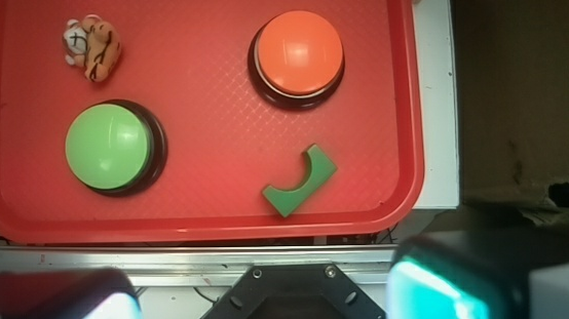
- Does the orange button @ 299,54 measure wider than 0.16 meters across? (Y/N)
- N
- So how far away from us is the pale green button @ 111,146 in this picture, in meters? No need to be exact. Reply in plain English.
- Along the camera's viewing axis, the pale green button @ 111,146 is 0.27 meters out.
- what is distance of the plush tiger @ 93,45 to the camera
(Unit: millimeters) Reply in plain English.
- The depth of the plush tiger @ 93,45 is 281 millimeters.
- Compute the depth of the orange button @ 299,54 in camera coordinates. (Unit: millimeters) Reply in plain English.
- The orange button @ 299,54 appears at a camera distance of 282 millimeters.
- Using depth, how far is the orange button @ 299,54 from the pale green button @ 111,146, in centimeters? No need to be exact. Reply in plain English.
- The pale green button @ 111,146 lies at a distance from the orange button @ 299,54 of about 17 centimeters.
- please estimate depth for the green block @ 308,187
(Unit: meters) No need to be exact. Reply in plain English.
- The green block @ 308,187 sits 0.29 meters from the camera.
